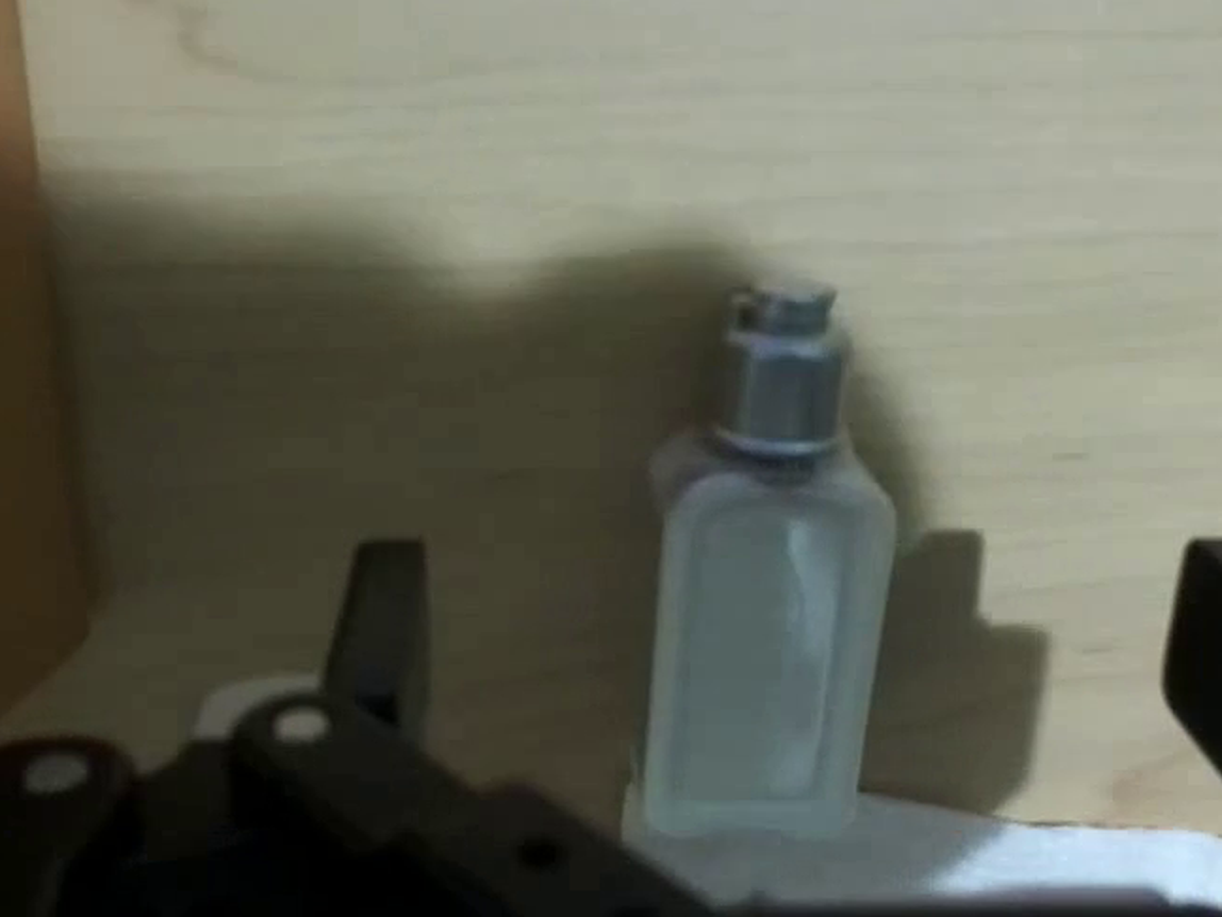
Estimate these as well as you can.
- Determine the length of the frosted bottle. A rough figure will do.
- ~8 centimeters
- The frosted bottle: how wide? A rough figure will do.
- ~3 centimeters
